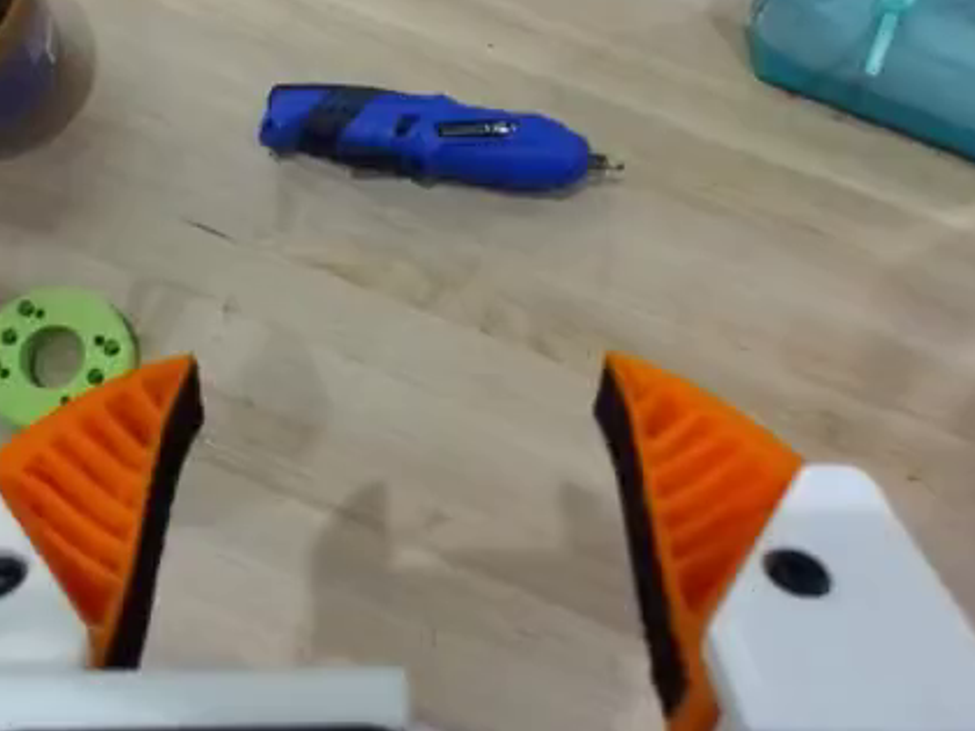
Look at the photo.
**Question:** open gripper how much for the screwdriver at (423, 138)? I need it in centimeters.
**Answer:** about 5.0 cm

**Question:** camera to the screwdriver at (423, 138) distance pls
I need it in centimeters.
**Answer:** about 52.3 cm

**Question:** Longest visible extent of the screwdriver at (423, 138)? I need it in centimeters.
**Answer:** about 22.8 cm

